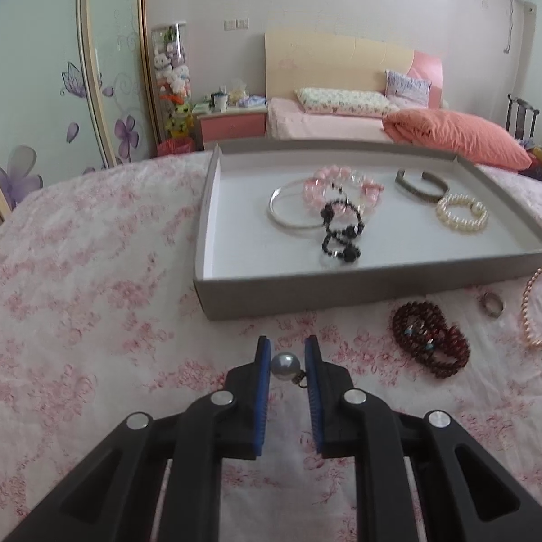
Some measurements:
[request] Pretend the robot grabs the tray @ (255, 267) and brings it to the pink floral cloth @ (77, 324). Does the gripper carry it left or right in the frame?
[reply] Left.
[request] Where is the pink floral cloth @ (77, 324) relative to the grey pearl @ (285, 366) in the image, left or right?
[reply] Left.
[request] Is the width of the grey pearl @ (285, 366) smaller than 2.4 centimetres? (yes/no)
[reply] Yes.
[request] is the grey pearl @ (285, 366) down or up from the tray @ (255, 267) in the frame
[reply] Down.
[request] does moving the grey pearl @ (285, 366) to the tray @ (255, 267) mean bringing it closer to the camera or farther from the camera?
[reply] Farther.
